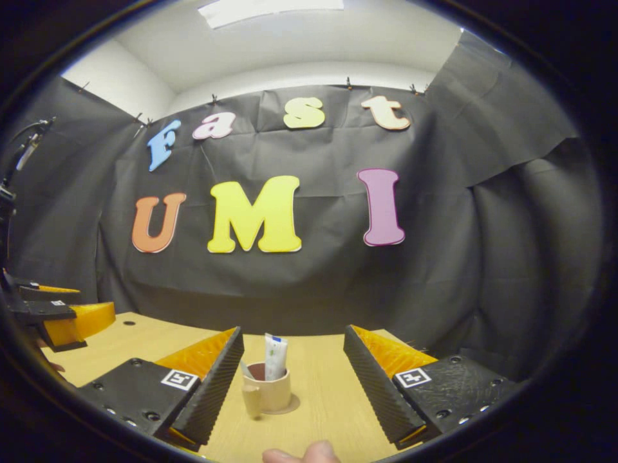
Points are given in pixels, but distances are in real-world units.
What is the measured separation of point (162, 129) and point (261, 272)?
1330mm

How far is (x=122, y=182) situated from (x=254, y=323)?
3.939 feet

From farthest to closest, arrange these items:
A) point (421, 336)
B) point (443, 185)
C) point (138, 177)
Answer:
point (138, 177)
point (443, 185)
point (421, 336)

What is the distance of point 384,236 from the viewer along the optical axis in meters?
0.706

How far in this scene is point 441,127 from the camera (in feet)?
2.551

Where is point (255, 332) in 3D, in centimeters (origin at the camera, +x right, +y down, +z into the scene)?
(-19.5, 43.2, 67.5)

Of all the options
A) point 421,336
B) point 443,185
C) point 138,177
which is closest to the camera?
point 421,336

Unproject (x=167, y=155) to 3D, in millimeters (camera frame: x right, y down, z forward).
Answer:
(-821, -517, 924)

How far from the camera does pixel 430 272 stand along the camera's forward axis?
663 mm

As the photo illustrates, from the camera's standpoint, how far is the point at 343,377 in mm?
371

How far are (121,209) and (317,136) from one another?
110.1 cm

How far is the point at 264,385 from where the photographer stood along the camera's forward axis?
0.785ft

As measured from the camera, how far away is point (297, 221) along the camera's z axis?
78.7 centimetres

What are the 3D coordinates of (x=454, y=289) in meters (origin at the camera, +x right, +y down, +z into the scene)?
(0.553, 0.241, 0.607)

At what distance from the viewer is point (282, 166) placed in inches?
34.31

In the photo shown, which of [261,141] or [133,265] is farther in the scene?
[261,141]

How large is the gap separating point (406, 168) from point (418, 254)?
0.400m

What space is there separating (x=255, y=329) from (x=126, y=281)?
686mm

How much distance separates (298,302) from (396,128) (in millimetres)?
997

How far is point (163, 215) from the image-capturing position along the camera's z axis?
2.587 feet

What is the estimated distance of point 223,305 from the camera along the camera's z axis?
0.693m

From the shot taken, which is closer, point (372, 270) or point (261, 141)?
point (372, 270)
